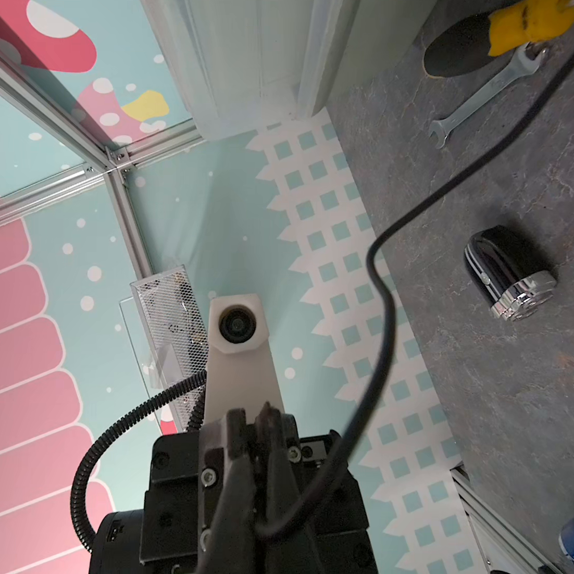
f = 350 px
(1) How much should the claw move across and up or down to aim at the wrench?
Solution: 0.171m to the right, 0.107m up
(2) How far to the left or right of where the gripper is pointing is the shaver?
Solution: 0.195m to the right
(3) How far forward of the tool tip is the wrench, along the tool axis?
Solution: 0.201m
